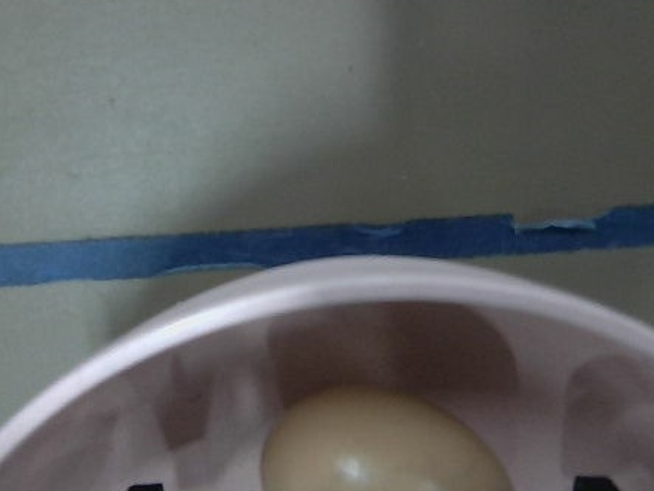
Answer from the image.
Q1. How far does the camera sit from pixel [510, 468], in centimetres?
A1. It's about 16.6 cm away.

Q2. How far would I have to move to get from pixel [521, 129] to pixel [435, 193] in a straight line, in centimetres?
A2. Close to 2.3 cm.

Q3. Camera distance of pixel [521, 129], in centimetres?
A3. 15.4 cm.

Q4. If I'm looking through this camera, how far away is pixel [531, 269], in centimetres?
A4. Maybe 16.2 cm.

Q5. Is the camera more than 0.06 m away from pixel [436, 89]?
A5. Yep

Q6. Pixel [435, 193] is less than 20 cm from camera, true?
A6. Yep

